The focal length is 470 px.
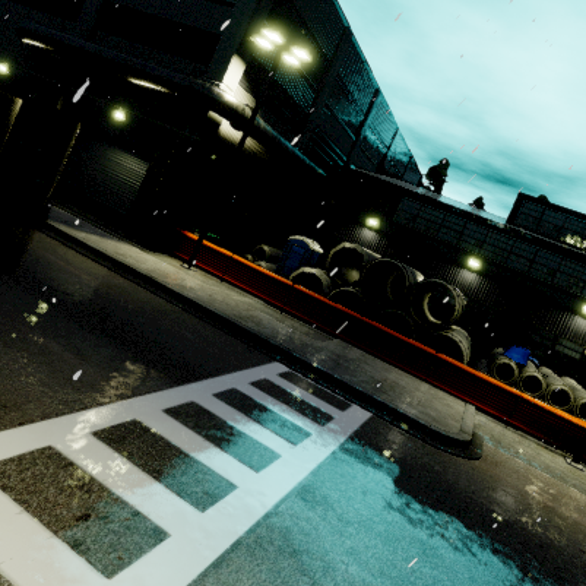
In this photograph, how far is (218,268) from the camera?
19840 millimetres

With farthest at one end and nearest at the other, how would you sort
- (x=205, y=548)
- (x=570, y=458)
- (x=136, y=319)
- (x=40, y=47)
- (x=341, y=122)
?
1. (x=341, y=122)
2. (x=40, y=47)
3. (x=570, y=458)
4. (x=136, y=319)
5. (x=205, y=548)

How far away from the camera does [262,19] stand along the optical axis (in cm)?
1938

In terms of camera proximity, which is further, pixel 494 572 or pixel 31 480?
pixel 494 572

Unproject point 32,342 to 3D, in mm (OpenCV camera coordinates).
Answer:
(-4238, 767, 8372)

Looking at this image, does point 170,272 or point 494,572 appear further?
point 170,272

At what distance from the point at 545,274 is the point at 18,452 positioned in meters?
23.5

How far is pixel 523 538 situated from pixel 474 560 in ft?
6.49

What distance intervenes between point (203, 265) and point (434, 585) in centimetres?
1582

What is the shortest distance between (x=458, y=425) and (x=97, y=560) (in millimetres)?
10201

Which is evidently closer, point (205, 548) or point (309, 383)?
point (205, 548)

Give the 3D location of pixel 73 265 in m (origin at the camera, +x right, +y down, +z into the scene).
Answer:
(-6.07, -0.87, 13.93)

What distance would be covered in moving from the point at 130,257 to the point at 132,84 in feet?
31.4

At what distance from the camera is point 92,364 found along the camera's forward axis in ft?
27.7

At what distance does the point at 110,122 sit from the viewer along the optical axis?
22.1 metres

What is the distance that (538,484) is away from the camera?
1146cm

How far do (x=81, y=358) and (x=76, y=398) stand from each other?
1.40m

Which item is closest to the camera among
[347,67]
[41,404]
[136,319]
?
[41,404]

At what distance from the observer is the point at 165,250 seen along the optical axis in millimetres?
20978

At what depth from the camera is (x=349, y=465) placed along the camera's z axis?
848 cm

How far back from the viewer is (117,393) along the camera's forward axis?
7794 millimetres

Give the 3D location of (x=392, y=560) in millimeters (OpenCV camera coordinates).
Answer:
(1341, 3464, 6301)

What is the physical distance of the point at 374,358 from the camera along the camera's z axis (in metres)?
16.8
